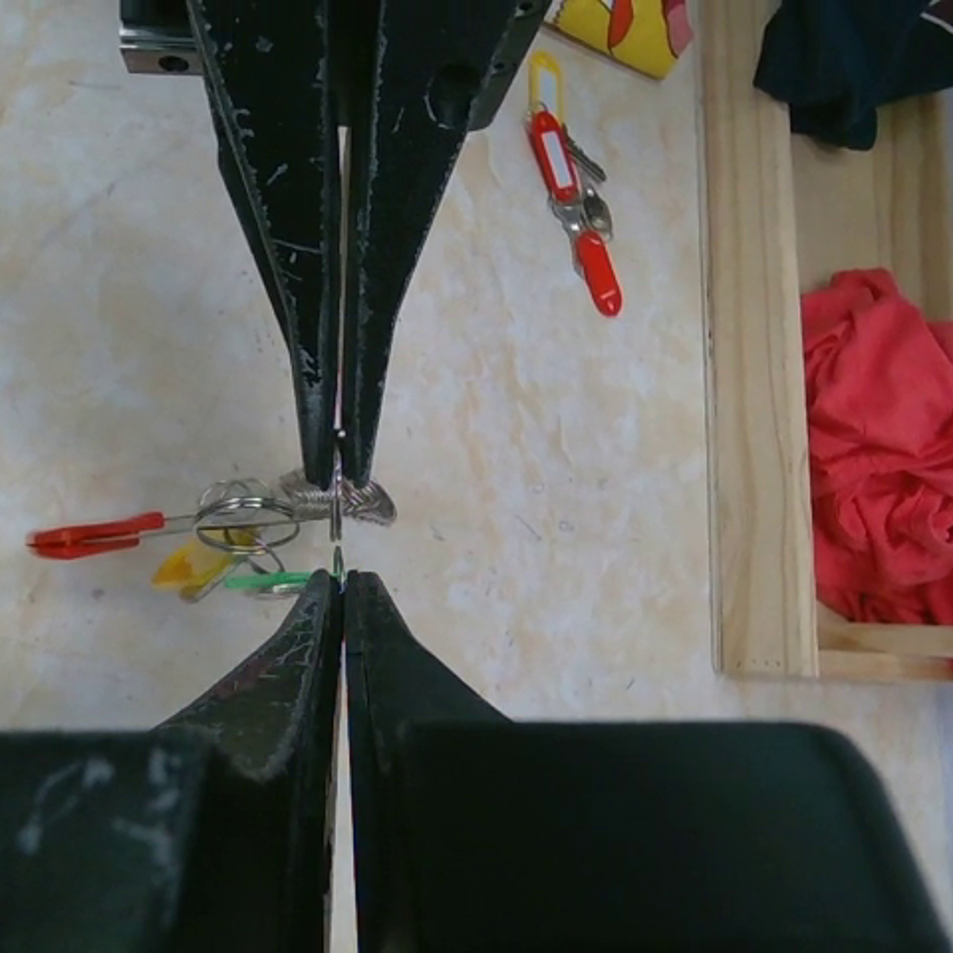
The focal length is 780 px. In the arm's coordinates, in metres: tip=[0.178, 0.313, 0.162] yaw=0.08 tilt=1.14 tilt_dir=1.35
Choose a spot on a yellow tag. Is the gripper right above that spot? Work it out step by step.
Yellow tag: pixel (543, 70)
Where the gripper would land: (120, 602)
Offset right in the image ≈ 0.207 m
Offset up in the image ≈ 0.293 m
Image right, in the arm's axes = (cos(yaw), sin(yaw)) = (cos(0.08), sin(0.08)) = (0.997, 0.080)
Image up, in the arm's axes = (-sin(yaw), cos(yaw)) = (-0.080, 0.997)
Move = offset right · image right + offset up · image up = 0.207 · (0.997, 0.080) + 0.293 · (-0.080, 0.997) = (0.183, 0.309) m
Goal = tip + move = (0.178, 0.313) + (0.183, 0.309) = (0.361, 0.622) m
Length of the move = √(0.183² + 0.309²) = 0.359 m
Lined up (within 0.02 m)? 0.359 ≥ 0.02, so no
